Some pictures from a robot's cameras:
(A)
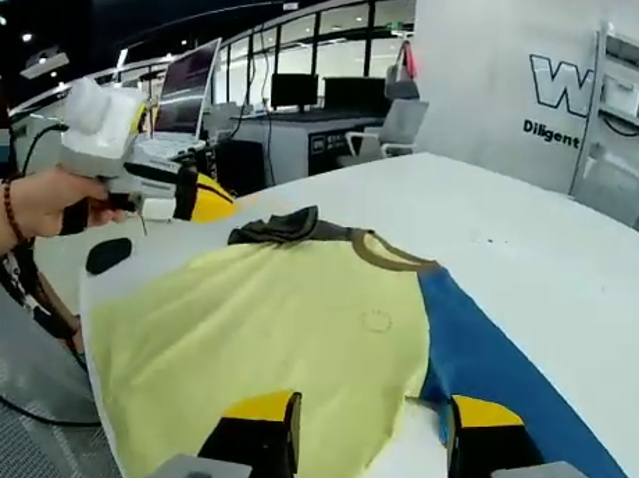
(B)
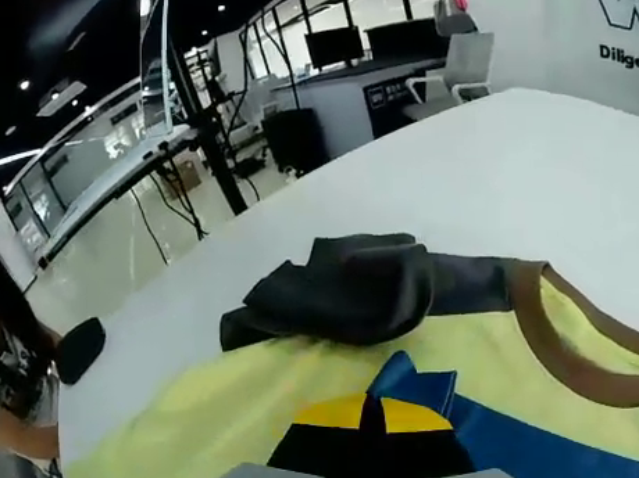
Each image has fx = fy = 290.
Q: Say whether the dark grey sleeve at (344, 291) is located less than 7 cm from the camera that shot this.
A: no
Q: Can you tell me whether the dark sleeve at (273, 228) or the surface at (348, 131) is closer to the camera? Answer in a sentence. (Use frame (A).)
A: In the depth comparison of the dark sleeve at (273, 228) and the surface at (348, 131), the closer one is the dark sleeve at (273, 228).
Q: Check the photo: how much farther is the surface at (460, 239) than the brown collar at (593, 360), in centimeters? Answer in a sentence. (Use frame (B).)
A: The camera's distance to the surface at (460, 239) is greater than its distance to the brown collar at (593, 360) by 12 cm.
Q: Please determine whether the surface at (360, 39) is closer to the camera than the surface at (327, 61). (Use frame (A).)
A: yes
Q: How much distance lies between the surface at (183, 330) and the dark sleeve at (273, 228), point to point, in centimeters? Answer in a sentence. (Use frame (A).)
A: Going straight from the surface at (183, 330) to the dark sleeve at (273, 228) covers 21 cm.
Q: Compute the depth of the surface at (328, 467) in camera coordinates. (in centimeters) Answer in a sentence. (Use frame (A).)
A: The depth at the surface at (328, 467) is 16 cm.
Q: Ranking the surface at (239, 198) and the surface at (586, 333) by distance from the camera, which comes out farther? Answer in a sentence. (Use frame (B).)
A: When the surface at (239, 198) and the surface at (586, 333) are compared by camera distance, the farther is the surface at (239, 198).
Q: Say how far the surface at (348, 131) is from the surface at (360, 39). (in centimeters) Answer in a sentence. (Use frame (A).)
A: A string stretched from the surface at (348, 131) to the surface at (360, 39) would measure 206 cm.
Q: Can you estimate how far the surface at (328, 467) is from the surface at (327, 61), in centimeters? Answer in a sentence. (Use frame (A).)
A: The direct distance between the surface at (327, 61) and the surface at (328, 467) works out to 459 cm.
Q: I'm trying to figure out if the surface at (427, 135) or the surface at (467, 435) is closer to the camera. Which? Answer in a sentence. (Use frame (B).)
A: Comparing the surface at (427, 135) with the surface at (467, 435), the nearer to the camera is the surface at (467, 435).
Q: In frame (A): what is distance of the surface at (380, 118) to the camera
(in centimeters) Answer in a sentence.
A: The distance from the camera to the surface at (380, 118) is 248 cm.
